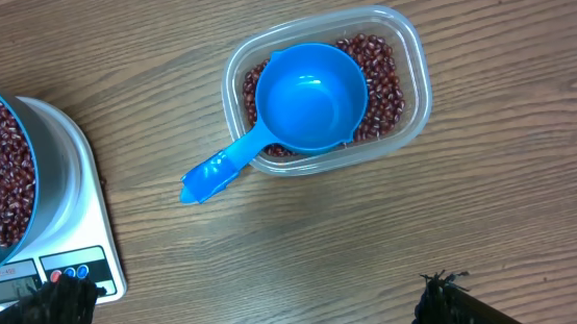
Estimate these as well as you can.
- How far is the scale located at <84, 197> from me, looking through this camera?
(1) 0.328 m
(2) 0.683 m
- 1
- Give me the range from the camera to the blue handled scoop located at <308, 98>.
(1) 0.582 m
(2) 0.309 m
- 2
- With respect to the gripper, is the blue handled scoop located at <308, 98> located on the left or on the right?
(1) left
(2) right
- 2
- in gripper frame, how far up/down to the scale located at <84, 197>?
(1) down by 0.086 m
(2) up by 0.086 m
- 1
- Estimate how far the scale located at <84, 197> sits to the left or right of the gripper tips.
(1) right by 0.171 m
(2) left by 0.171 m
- 2
